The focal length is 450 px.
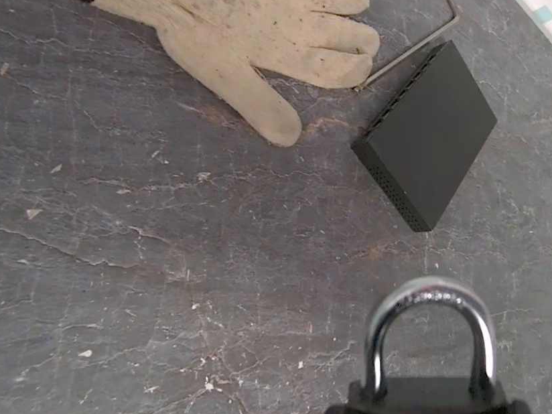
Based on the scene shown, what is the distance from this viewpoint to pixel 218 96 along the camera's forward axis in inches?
13.26

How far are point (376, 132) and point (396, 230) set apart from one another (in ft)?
0.290

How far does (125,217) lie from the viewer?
30.8 cm

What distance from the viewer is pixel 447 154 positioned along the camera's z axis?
402mm

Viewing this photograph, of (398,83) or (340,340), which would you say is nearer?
(340,340)

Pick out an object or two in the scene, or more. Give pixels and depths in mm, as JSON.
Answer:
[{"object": "Allen key", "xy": [415, 47], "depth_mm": 422}]

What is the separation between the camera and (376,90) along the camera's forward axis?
40.2 cm

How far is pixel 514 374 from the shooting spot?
1.507 feet

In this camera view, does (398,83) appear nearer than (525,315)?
Yes

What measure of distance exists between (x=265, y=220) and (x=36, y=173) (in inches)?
5.14

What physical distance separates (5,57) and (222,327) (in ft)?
0.609

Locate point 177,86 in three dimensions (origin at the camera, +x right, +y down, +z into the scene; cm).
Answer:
(-5.9, -7.5, 32.6)

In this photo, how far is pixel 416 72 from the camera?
0.407 m

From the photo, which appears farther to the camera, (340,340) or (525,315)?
(525,315)

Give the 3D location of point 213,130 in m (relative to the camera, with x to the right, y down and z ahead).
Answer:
(-0.038, -0.050, 0.334)

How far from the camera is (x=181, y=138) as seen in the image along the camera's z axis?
0.325 m

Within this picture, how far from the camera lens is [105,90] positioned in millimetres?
308

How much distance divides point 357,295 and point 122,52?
0.758ft
